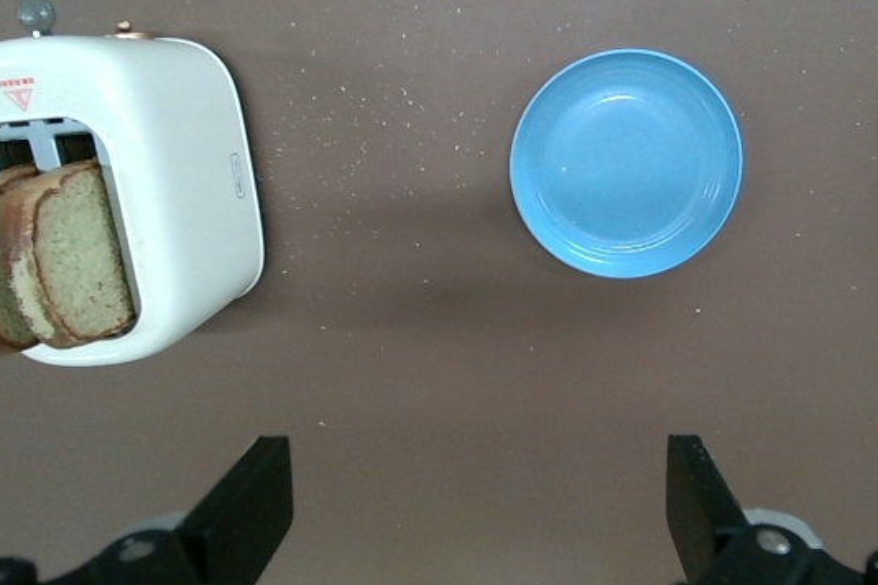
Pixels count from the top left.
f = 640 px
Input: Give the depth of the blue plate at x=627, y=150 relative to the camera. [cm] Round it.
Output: 56 centimeters.
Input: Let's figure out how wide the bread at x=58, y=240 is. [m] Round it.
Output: 0.07 meters.
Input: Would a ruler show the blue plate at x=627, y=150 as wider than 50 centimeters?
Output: No.
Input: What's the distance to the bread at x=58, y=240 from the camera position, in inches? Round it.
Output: 15 inches.
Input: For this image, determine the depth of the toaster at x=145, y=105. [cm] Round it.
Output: 42 centimeters.
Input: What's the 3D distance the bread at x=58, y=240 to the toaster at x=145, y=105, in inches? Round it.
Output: 4 inches.
